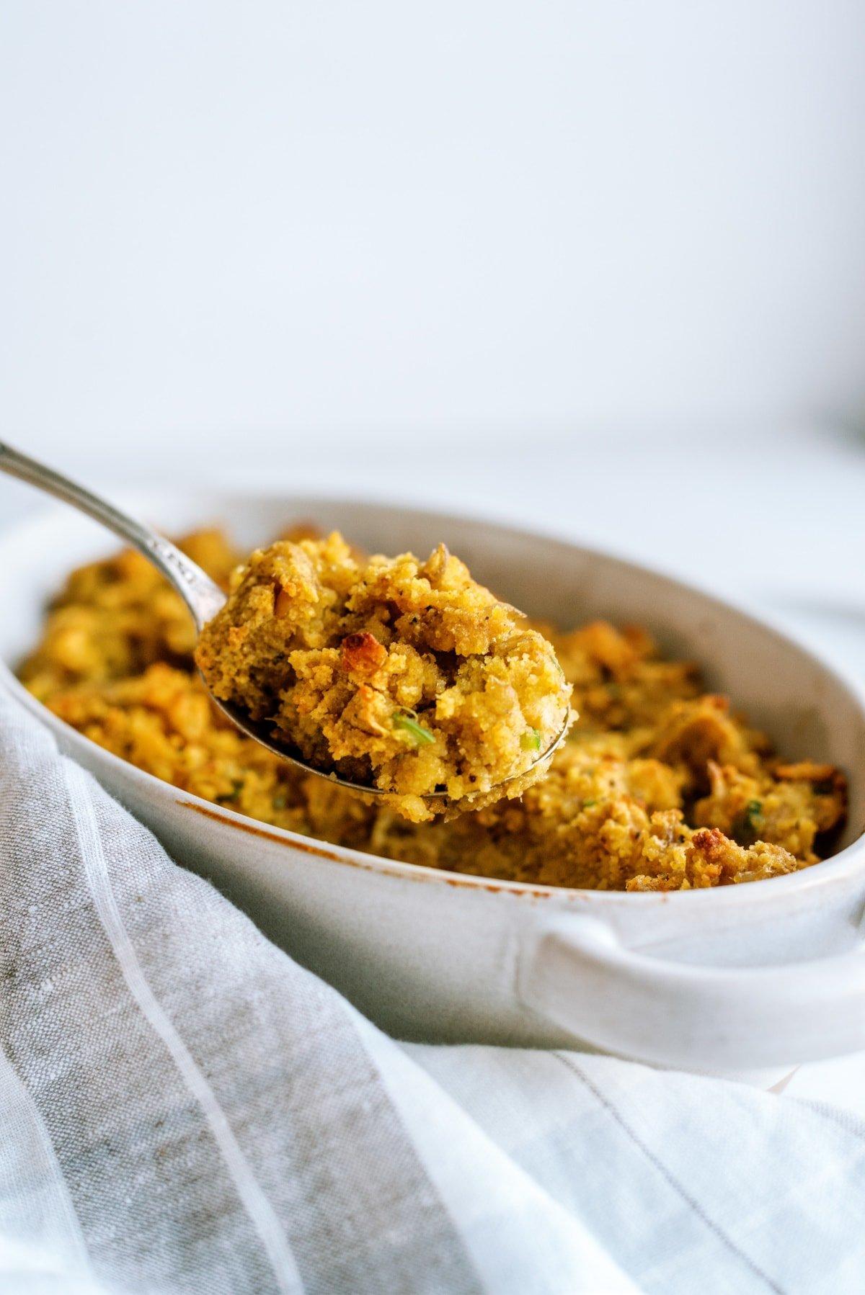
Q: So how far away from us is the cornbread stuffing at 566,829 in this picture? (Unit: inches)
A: 15.5 inches.
